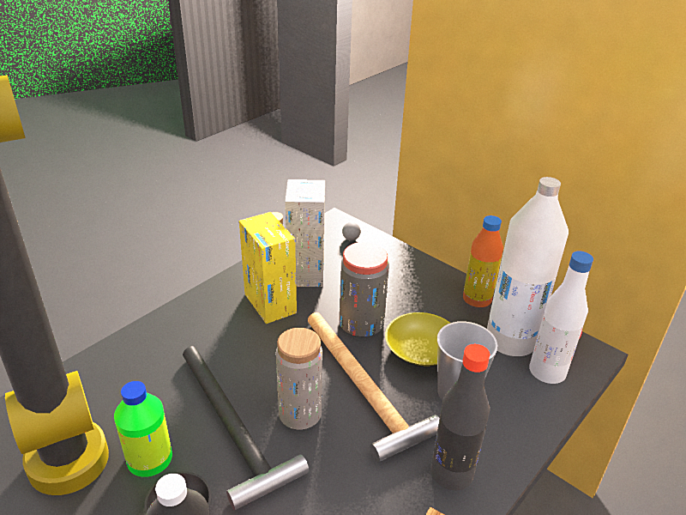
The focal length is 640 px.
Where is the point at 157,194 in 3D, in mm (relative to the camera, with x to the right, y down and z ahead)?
(-808, -274, 2808)

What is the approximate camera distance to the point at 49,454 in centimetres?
83.5

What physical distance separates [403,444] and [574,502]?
96.4cm

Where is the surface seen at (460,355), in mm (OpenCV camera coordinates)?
(185, 155, 1018)

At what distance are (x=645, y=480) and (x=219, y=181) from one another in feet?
6.701

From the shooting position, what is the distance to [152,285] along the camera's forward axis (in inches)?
90.72

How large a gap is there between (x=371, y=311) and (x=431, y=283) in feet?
0.685

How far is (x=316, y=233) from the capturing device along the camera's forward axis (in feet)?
3.773

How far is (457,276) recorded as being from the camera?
4.136ft

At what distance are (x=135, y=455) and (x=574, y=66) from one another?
1003 mm

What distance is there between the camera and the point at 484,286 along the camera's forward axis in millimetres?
1159

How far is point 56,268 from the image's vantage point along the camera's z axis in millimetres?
2369

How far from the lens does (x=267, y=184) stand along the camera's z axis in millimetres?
2906

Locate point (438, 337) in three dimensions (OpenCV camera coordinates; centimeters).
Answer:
(14.2, 11.9, 95.9)

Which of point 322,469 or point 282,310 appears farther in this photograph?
point 282,310

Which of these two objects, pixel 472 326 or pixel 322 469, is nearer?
pixel 322 469

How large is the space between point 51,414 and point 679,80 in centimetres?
109.5

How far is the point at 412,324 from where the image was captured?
1.129 metres

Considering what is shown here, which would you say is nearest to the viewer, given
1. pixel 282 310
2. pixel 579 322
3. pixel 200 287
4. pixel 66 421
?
pixel 66 421

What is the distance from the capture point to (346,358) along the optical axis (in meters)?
1.039

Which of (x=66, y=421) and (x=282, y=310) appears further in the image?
(x=282, y=310)

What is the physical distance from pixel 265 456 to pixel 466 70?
893 mm

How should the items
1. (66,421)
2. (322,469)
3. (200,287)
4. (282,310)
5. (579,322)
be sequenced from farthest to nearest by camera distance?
(200,287)
(282,310)
(579,322)
(322,469)
(66,421)
